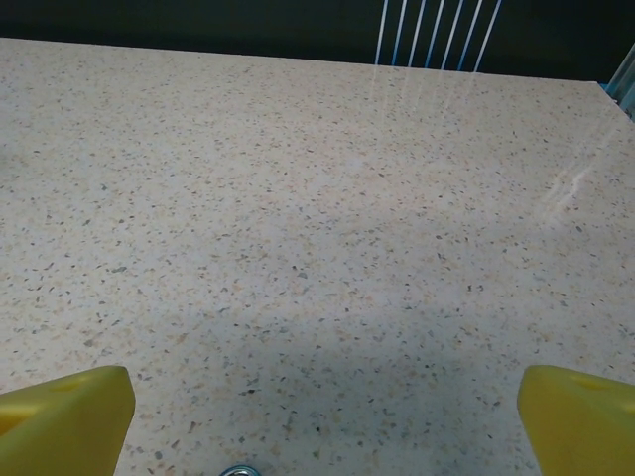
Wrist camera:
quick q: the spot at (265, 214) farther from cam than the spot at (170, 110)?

no

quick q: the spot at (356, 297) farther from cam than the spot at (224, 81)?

no

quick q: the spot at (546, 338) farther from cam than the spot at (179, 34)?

no

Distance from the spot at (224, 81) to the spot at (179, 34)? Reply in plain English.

4.2 inches or so.

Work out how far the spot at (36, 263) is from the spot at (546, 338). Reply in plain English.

Around 10.9 inches.

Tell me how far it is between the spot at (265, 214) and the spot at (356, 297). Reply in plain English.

Around 3.2 inches.

